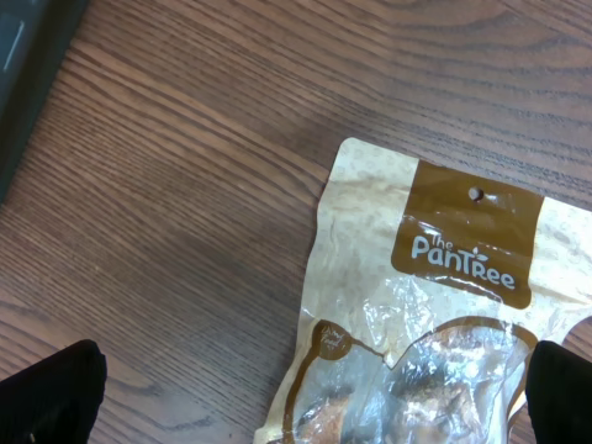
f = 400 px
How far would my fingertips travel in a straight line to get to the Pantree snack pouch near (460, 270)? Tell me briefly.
roughly 127 mm
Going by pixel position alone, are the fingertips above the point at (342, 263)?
No.
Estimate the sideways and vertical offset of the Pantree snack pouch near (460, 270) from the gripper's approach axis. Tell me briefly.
Shift 75 mm to the right and 36 mm down.
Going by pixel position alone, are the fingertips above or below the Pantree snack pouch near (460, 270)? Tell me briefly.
The fingertips appear below the Pantree snack pouch near (460, 270) in the camera image.
